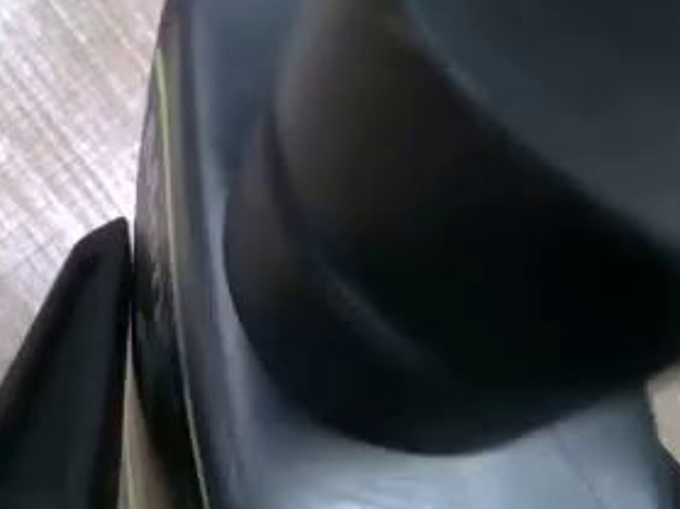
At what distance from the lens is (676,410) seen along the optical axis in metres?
0.207

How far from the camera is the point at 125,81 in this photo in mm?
165

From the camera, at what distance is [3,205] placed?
149 millimetres

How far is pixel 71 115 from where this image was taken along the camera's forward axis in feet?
0.521

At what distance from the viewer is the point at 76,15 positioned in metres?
0.165

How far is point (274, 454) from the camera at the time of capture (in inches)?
2.47
